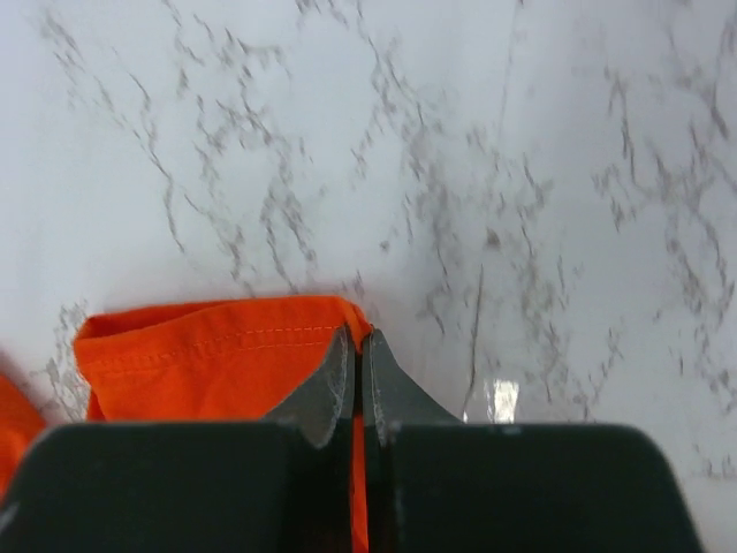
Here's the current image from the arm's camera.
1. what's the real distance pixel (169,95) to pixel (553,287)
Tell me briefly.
It's about 6.1 inches.
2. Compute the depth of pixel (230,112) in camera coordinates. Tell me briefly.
That's 6.5 inches.
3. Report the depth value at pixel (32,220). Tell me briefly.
It's roughly 7.0 inches from the lens.
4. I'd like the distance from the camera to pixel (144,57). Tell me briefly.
Looks like 6.7 inches.
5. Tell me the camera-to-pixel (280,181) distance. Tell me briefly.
Pixel (280,181) sits about 6.4 inches away.
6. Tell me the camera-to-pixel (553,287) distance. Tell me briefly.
The depth is 6.0 inches.
